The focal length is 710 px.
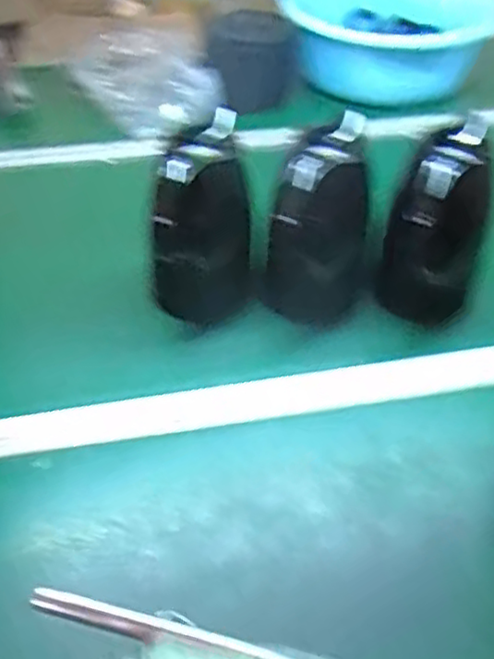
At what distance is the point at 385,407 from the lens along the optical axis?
0.730 metres

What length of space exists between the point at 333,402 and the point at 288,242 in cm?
21.1

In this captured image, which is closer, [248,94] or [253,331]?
[253,331]

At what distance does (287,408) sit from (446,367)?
185 millimetres

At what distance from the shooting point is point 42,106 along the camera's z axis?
1.215 m

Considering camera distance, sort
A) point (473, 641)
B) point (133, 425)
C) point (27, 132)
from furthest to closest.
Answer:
point (27, 132), point (133, 425), point (473, 641)

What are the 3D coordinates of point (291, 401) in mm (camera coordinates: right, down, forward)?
(46, 75, 734)

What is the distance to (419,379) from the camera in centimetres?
76.2

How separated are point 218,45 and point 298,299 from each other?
0.536m

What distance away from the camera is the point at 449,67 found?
122.4 centimetres

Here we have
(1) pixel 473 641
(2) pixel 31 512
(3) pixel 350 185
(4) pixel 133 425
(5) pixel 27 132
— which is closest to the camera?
(1) pixel 473 641

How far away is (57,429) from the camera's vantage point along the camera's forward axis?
2.287 feet

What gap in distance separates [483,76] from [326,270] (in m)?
0.681

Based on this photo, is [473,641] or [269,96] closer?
[473,641]

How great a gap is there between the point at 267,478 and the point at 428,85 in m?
0.852

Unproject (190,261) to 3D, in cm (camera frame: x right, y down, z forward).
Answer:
(-6.9, -8.3, 86.9)

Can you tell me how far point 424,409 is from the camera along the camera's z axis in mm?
726

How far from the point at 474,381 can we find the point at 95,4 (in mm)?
1679

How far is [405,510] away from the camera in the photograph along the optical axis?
0.633m

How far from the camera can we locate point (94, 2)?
77.37 inches

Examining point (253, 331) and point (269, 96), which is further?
point (269, 96)

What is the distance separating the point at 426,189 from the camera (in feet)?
2.416

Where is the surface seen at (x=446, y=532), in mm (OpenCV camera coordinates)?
(175, 178, 618)
